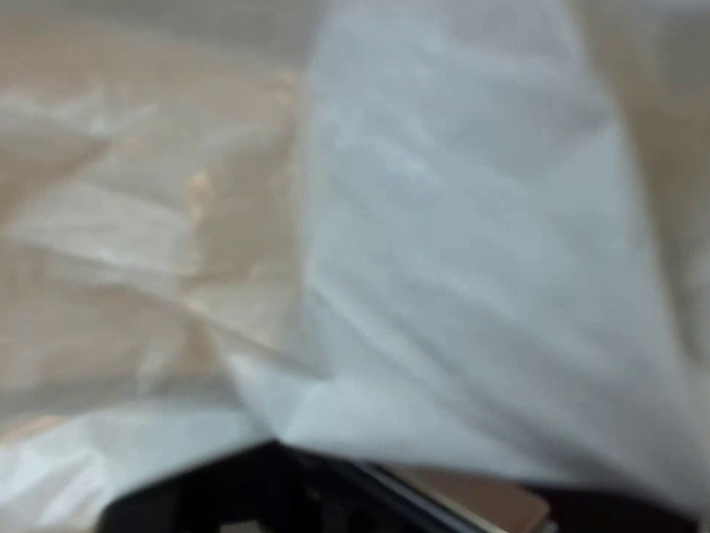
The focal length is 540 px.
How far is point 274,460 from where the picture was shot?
111 mm

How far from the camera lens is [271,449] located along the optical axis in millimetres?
111

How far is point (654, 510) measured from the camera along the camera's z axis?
3.24 inches

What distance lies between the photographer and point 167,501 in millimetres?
82

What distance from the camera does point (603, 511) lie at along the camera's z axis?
0.258 ft

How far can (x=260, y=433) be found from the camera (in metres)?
0.110
